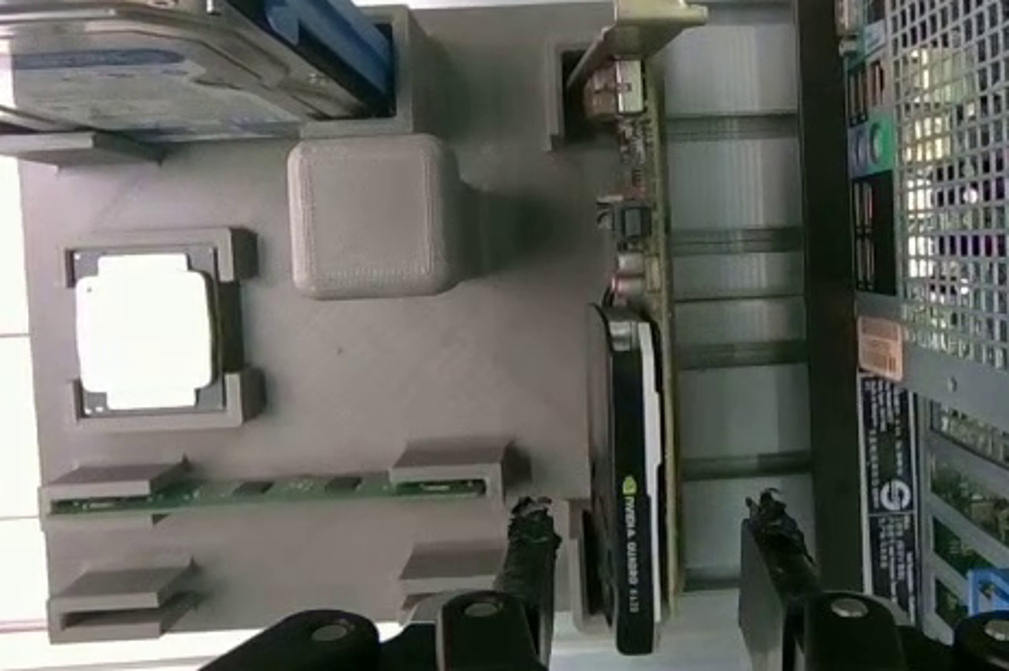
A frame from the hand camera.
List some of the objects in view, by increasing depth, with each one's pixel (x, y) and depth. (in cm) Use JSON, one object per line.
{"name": "gray rounded square block", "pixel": [373, 216], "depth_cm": 15.1}
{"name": "green RAM stick", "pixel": [190, 493], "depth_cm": 27.5}

